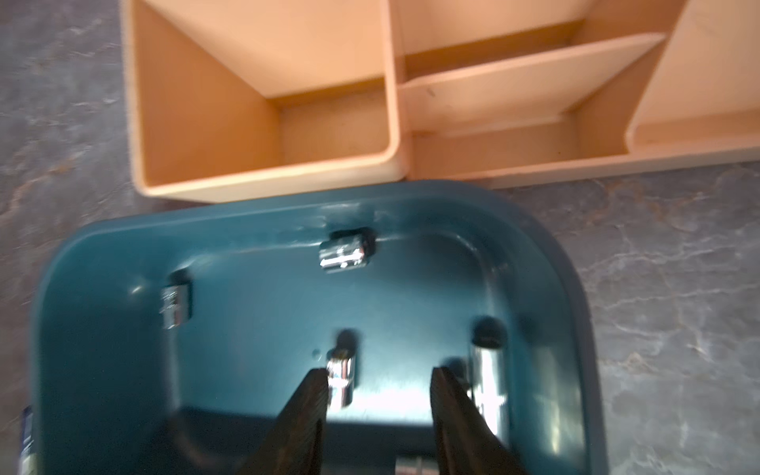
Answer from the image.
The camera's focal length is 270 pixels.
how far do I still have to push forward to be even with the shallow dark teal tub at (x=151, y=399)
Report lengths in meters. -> The shallow dark teal tub at (x=151, y=399): 0.048 m.
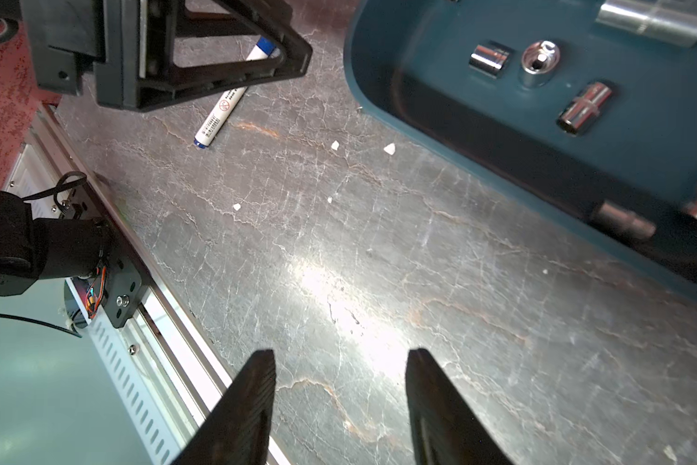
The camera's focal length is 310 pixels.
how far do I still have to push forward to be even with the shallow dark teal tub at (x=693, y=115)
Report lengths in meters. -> The shallow dark teal tub at (x=693, y=115): 0.109 m.
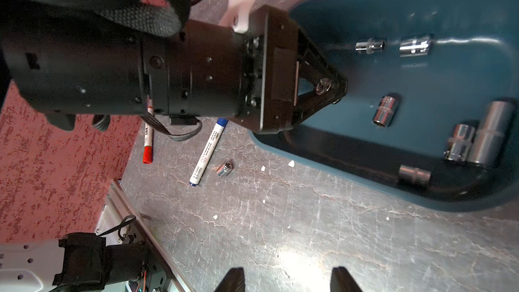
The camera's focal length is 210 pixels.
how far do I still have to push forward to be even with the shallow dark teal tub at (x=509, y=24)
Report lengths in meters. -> The shallow dark teal tub at (x=509, y=24): 0.134 m.
